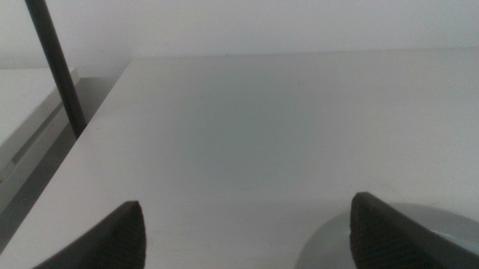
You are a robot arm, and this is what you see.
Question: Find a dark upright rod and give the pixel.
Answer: (60, 75)

